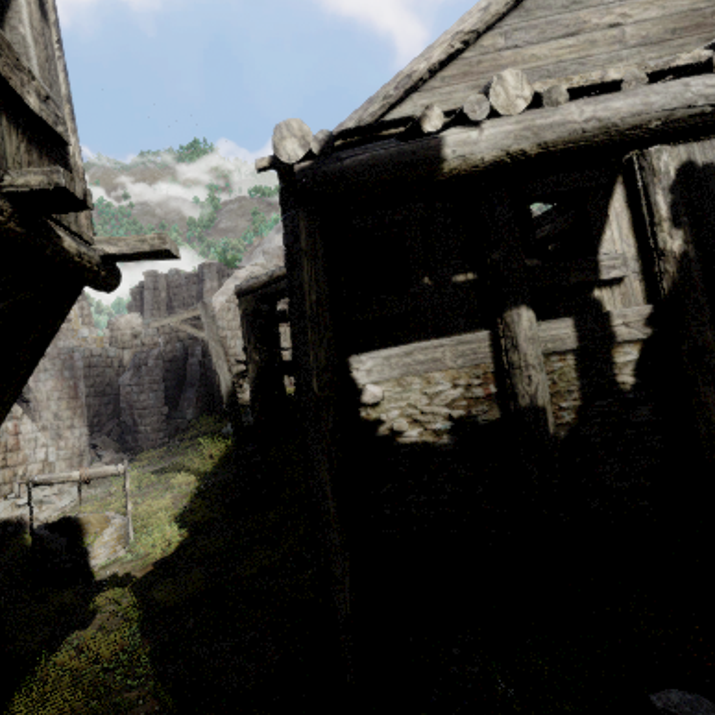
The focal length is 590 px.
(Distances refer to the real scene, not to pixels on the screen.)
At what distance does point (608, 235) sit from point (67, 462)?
1719 cm

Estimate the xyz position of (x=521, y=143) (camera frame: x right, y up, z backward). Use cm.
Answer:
(155, 208, -615)

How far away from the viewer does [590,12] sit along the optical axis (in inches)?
336

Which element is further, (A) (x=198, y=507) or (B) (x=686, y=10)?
(A) (x=198, y=507)

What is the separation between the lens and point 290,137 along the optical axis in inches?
239

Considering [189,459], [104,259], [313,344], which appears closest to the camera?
[104,259]

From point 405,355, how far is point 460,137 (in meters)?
2.98

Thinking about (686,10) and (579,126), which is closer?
(579,126)

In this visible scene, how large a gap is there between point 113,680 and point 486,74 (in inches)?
368

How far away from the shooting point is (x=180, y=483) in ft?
53.7

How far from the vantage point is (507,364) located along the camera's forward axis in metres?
7.97

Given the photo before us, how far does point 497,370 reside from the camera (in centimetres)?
817

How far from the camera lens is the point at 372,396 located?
805 centimetres

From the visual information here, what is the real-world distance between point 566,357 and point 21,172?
7.00 m

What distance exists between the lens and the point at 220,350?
1344cm

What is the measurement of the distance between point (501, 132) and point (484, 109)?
0.89 ft

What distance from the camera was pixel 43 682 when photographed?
7.18m

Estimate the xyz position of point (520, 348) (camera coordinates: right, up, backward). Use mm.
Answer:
(1992, 99, -7886)

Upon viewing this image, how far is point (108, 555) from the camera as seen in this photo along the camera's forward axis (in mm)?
11669

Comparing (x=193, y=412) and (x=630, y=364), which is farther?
(x=193, y=412)

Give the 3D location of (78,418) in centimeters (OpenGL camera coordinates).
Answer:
(-965, -213, -1917)

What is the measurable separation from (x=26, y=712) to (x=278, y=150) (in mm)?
7048

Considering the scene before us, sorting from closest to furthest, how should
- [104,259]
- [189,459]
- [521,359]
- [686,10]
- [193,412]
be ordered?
[104,259] → [521,359] → [686,10] → [189,459] → [193,412]
